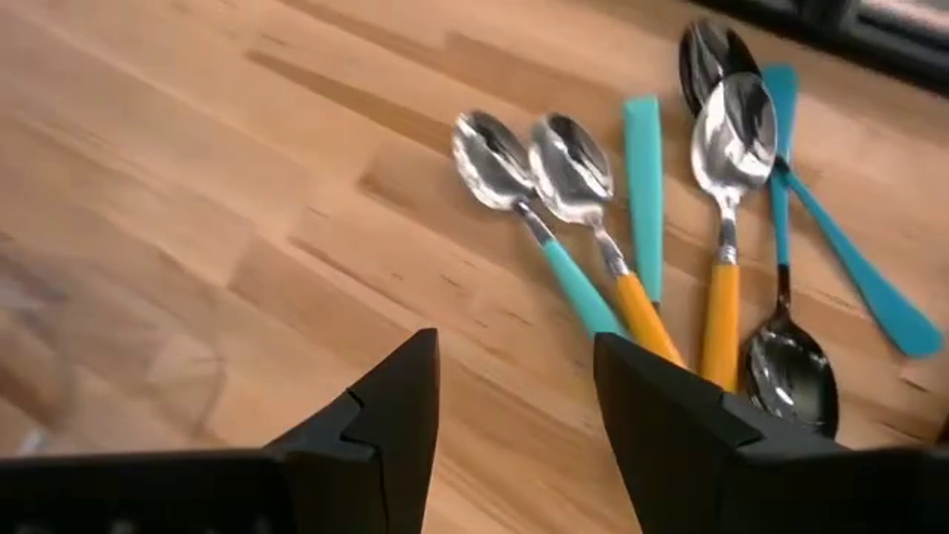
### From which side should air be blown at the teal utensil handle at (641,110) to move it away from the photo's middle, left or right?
Left

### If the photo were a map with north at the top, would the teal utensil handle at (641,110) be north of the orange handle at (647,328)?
Yes

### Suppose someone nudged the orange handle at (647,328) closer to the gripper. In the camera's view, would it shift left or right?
Left

